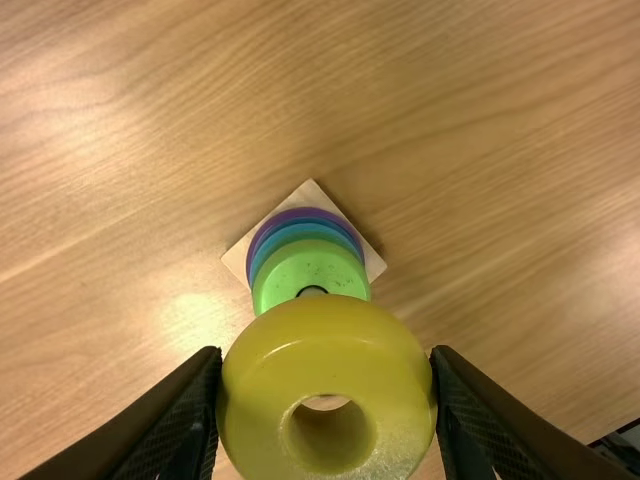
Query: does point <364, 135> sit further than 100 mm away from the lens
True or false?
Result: true
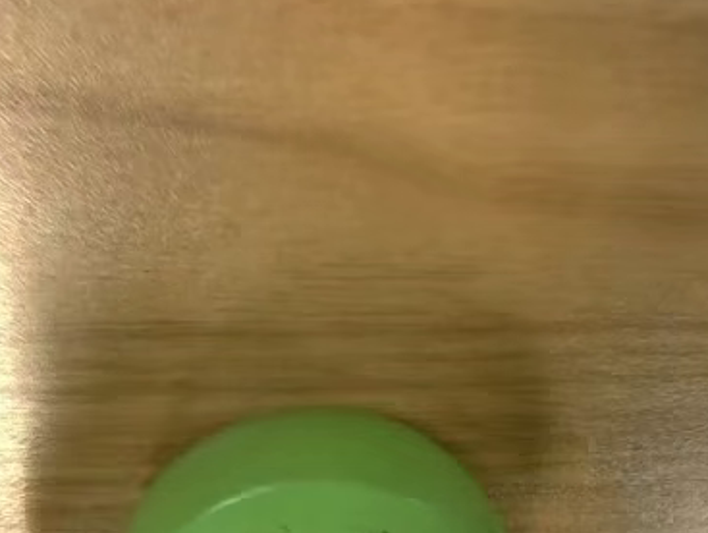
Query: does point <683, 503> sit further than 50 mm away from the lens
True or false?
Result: true
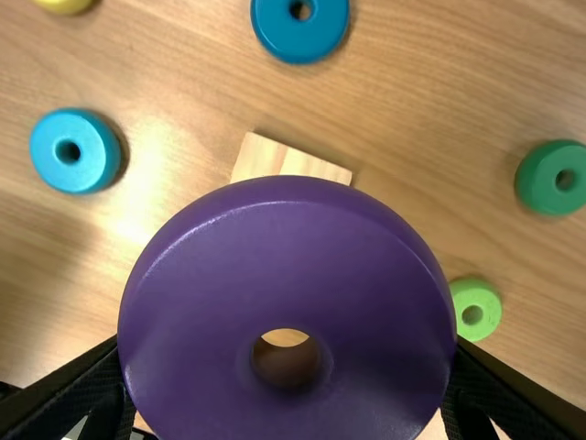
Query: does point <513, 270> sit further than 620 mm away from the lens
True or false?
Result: false
